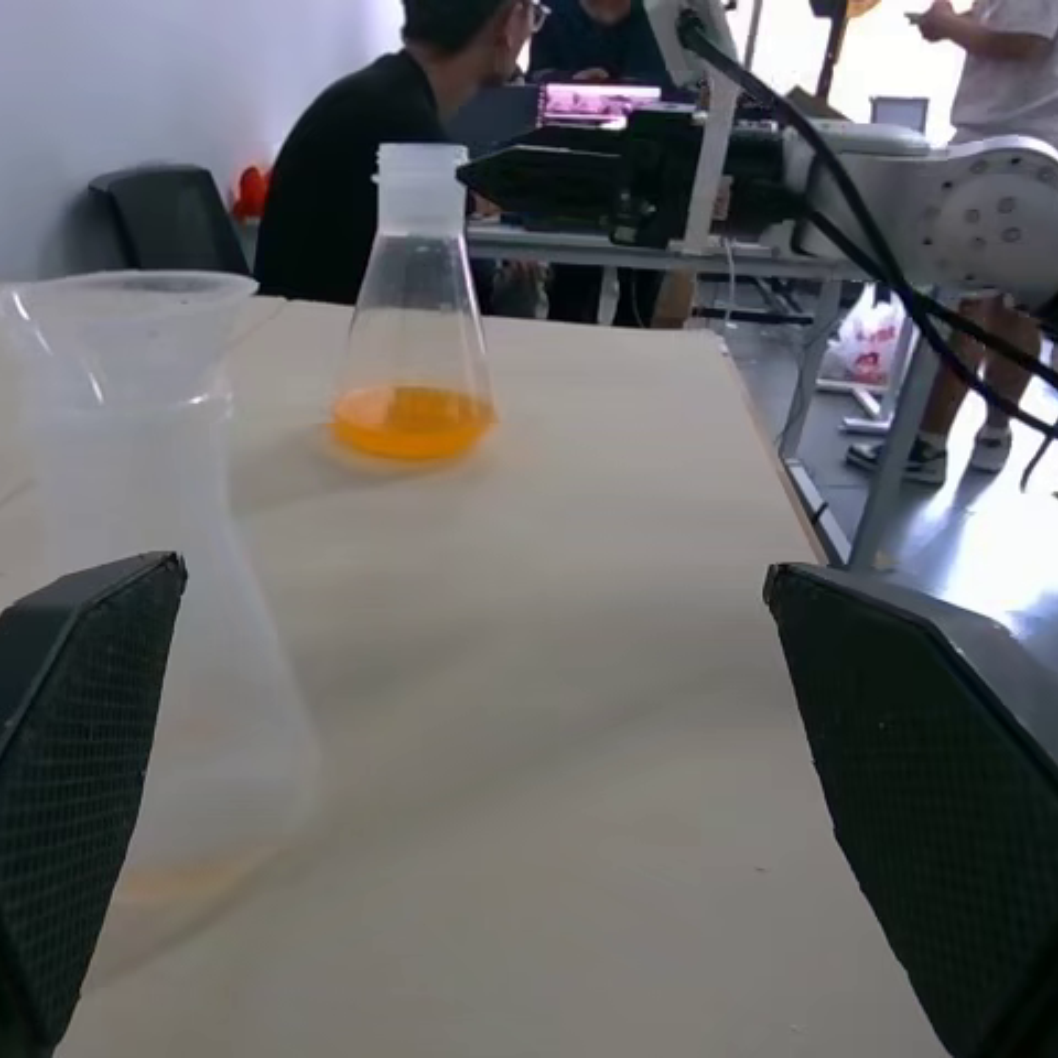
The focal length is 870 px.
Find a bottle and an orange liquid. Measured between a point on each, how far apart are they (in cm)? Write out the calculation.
Bottle: pixel (415, 386), depth ≈ 42.9 cm
Orange liquid: pixel (386, 419), depth ≈ 44.4 cm
Offset in the image plane ≈ 2.1 cm
Depth offset = 44.4 − 42.9 = 1.5 cm
Distance = √(offset in the image plane² + depth offset²) = √(2.1² + 1.5²) = 2.6 cm
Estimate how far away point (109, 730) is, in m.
0.077
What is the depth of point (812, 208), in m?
0.347
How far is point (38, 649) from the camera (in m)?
0.070
